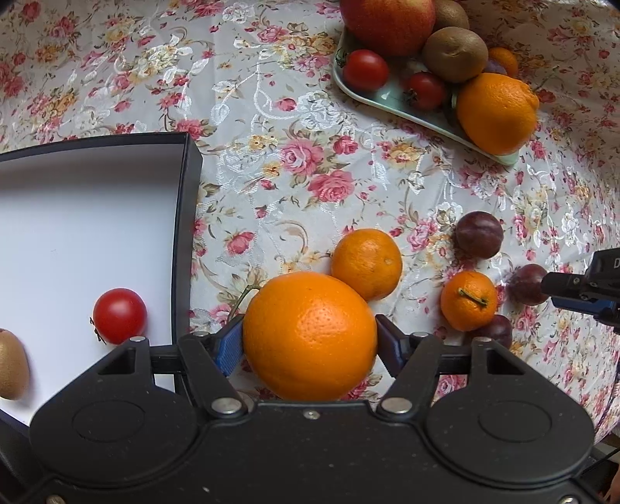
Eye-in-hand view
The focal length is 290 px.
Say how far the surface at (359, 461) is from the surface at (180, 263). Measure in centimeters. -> roughly 12.1 cm
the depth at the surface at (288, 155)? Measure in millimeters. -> Roughly 179 mm from the viewpoint.
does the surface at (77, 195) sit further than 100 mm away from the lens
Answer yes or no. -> Yes
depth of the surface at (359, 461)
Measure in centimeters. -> About 4.4 cm.
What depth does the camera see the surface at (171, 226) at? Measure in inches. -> The surface at (171, 226) sits about 6.3 in away.
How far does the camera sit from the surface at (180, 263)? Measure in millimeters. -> 133 mm or so.
